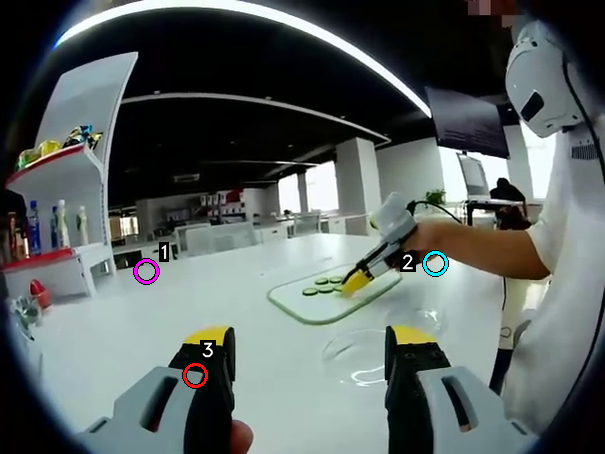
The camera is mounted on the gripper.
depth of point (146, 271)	25.7 inches
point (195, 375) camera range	2.1 inches
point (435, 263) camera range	19.2 inches
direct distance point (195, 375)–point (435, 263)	23.5 inches
